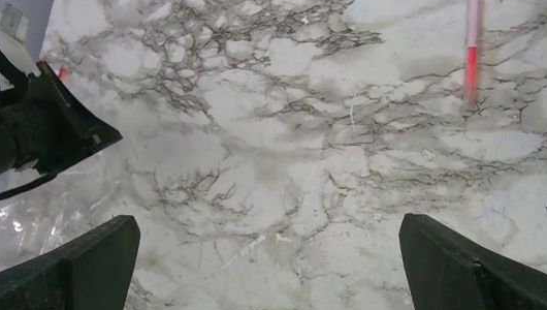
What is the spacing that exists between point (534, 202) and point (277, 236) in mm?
225

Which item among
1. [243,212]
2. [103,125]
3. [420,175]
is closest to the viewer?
[420,175]

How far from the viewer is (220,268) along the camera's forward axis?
1.511 feet

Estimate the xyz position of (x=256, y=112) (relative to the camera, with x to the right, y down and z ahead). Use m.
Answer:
(-0.017, -0.045, 0.475)

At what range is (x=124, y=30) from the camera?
2.001 feet

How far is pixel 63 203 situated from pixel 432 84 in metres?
0.49

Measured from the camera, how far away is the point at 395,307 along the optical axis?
0.36m

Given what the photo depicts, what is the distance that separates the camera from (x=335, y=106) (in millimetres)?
428

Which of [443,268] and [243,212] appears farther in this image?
[243,212]

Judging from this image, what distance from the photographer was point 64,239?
594 mm

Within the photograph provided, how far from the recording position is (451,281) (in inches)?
4.08

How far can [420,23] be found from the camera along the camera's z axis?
1.315ft

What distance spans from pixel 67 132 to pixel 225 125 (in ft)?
0.51

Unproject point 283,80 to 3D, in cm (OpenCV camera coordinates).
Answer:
(1.1, -7.7, 46.5)

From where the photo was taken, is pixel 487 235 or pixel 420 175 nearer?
pixel 487 235

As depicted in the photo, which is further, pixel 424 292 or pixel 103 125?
pixel 103 125

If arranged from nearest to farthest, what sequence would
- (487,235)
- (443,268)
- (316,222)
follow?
(443,268) < (487,235) < (316,222)

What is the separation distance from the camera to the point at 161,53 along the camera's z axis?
0.57 m

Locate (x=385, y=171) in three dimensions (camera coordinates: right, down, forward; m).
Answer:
(0.099, 0.014, 0.392)

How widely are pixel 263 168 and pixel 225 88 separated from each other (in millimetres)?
108

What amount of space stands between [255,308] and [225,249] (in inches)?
2.67

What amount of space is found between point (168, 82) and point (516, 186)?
1.298ft

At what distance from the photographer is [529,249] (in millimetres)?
323
